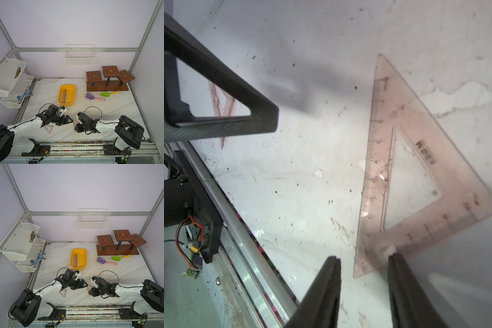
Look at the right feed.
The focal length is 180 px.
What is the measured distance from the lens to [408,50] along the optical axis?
8.3cm

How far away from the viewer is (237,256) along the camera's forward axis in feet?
0.80

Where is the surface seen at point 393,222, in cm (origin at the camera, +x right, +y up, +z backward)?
(3.5, -2.9, -9.4)

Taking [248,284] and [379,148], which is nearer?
[379,148]

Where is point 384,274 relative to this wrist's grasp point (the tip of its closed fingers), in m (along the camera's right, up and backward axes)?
(0.013, -0.009, -0.006)

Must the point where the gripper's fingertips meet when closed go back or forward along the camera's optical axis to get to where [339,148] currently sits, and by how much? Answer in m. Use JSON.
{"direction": "forward", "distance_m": 0.025}

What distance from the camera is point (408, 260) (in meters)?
0.09

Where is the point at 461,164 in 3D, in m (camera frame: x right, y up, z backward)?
(0.057, 0.000, -0.069)

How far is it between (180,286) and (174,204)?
23.0cm

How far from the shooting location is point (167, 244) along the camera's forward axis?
49.0 centimetres

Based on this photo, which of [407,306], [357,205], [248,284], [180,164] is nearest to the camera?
[407,306]

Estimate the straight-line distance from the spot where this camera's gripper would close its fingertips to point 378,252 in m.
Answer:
0.01

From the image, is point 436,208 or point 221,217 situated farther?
point 221,217

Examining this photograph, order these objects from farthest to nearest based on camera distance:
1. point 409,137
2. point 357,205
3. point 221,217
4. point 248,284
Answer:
1. point 221,217
2. point 248,284
3. point 357,205
4. point 409,137

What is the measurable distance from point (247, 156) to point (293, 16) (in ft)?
0.42

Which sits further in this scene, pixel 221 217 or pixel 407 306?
pixel 221 217

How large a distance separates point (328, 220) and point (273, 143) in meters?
0.08

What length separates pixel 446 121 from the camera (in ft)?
0.24

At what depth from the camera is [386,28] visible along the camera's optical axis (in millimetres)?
90

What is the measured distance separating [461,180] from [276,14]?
178 mm

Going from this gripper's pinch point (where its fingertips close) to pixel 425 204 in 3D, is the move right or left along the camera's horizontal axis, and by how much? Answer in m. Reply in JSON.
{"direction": "right", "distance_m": 0.028}

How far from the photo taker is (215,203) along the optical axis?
28.0cm

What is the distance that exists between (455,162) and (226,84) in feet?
0.40

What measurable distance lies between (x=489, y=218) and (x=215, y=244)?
1.006 feet

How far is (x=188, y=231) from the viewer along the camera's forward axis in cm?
35.9

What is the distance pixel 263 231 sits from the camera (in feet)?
0.63

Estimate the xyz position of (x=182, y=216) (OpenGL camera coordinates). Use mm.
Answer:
(-198, -69, -306)
